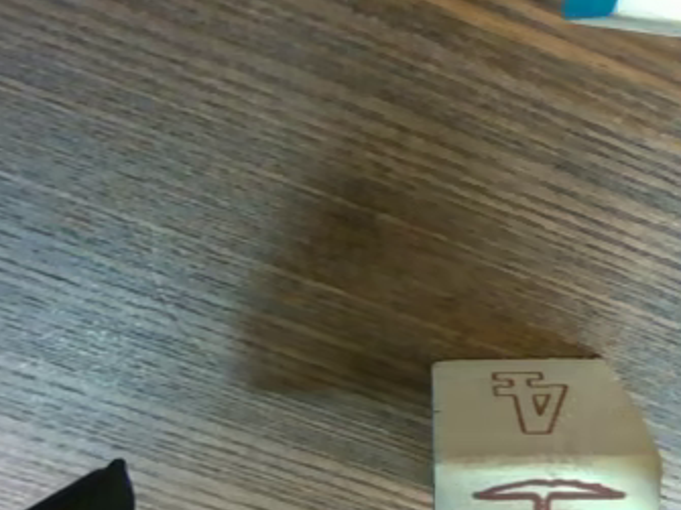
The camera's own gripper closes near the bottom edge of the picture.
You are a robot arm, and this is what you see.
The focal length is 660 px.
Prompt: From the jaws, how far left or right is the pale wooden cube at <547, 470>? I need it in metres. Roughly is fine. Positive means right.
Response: +0.02

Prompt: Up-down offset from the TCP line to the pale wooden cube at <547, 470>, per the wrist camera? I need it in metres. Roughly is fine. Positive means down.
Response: -0.01

